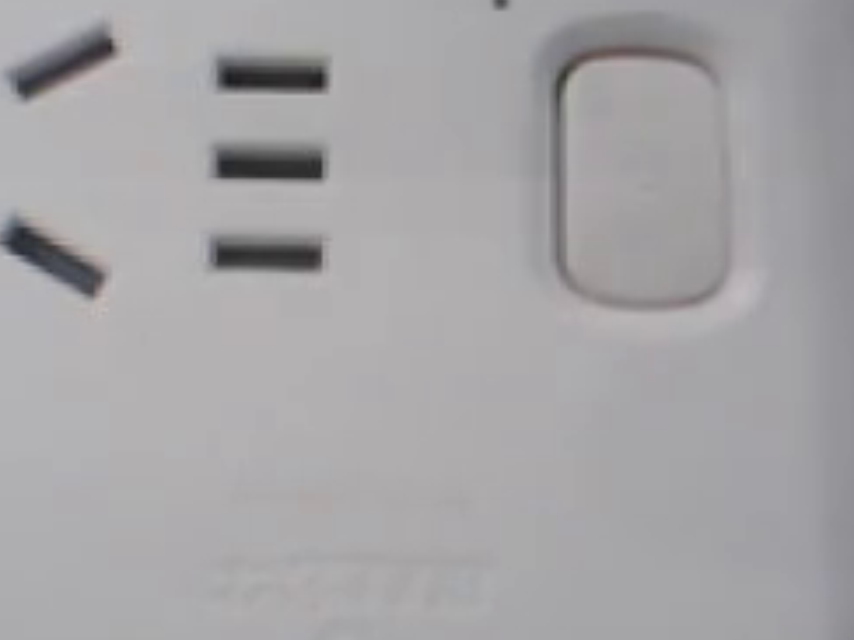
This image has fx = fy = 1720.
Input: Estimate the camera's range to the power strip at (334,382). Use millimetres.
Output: The camera is 107 mm from the power strip at (334,382).
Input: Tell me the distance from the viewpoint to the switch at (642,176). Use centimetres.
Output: Somewhere near 11.2 cm.
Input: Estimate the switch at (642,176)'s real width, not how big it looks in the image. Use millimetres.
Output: That'd be about 11 mm.
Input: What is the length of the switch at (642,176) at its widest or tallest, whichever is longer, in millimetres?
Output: It measures roughly 17 mm.
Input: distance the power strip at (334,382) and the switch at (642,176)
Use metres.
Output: They're about 0.024 m apart.
